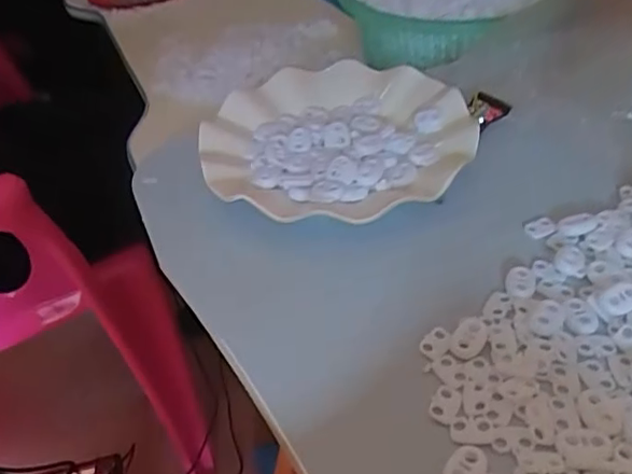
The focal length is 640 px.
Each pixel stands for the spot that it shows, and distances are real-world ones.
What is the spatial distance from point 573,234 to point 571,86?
0.450ft

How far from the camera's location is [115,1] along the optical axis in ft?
3.429

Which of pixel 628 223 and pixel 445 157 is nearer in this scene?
pixel 628 223

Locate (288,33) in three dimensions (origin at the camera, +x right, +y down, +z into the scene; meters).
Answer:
(-0.033, -0.240, 0.756)

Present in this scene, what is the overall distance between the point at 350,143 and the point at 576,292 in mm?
175

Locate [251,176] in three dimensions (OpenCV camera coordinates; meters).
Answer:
(-0.042, -0.039, 0.412)

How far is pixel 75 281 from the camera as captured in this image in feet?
2.611

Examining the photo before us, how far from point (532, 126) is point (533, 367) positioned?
21.1 cm

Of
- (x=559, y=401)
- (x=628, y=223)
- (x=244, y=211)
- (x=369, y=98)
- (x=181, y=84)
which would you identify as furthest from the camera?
(x=181, y=84)

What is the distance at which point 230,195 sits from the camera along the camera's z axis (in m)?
0.382

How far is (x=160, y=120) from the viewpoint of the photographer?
79.7 centimetres

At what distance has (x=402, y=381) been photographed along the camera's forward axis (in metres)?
0.304

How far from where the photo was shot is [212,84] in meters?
0.738

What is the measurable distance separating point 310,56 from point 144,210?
15.67 inches

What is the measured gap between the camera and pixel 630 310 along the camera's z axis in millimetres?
313

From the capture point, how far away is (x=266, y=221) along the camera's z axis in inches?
16.09

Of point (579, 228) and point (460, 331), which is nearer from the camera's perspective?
point (460, 331)

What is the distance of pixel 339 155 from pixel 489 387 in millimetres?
179

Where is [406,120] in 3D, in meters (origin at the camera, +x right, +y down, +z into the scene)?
(0.063, -0.082, 0.448)

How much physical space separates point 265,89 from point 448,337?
0.264 metres

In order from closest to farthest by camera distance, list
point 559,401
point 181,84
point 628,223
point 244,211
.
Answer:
point 559,401 < point 628,223 < point 244,211 < point 181,84

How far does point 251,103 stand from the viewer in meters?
0.480

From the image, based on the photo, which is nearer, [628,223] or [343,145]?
[628,223]
